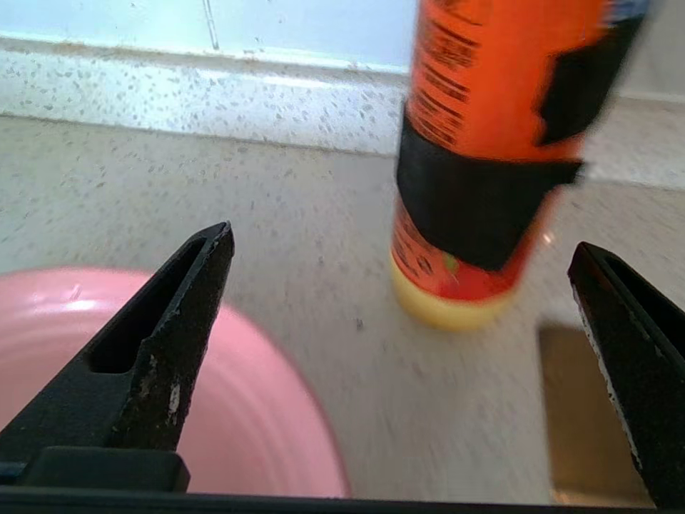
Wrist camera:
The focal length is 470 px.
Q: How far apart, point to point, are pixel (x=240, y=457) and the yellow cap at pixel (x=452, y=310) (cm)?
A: 8.9 centimeters
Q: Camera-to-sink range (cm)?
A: I can't see the sink here.
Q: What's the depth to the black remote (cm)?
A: I don't see any black remote in this image.
